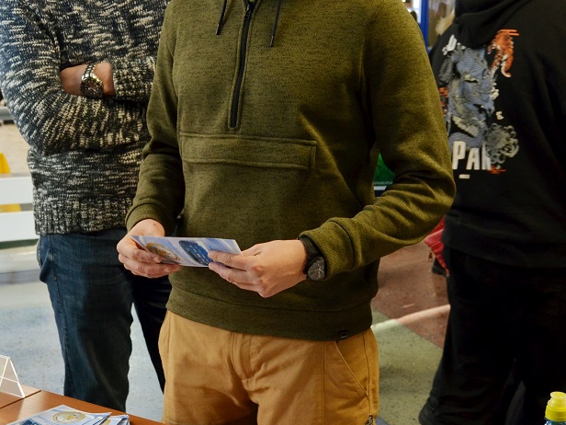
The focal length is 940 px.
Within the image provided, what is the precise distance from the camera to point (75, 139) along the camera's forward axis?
207cm

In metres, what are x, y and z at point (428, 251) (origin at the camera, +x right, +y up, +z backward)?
(0.97, -0.26, -6.33)

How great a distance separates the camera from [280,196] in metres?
1.57

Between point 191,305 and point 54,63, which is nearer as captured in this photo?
point 191,305

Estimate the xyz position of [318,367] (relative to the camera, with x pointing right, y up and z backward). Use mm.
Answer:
(59, -260, -1600)

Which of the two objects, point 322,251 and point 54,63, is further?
point 54,63

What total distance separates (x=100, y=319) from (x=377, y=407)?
0.74m

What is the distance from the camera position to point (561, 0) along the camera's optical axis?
7.45ft

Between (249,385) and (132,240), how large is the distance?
1.09 ft

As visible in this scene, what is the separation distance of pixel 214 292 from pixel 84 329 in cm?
61

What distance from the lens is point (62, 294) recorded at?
2.16 m

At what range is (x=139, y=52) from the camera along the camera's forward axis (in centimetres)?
218

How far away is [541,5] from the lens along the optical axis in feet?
7.46

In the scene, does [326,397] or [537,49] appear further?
[537,49]

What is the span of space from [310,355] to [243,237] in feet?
0.74

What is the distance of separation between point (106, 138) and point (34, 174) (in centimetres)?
21

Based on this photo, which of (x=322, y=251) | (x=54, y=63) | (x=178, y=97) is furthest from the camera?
(x=54, y=63)

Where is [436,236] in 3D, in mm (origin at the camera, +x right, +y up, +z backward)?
(493, -77, -3040)

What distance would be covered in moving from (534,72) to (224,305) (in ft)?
3.52

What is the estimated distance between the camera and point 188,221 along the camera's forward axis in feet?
5.56

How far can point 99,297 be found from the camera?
213cm

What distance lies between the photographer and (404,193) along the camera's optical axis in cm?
154

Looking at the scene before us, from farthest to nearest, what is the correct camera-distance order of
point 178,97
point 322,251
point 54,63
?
point 54,63, point 178,97, point 322,251
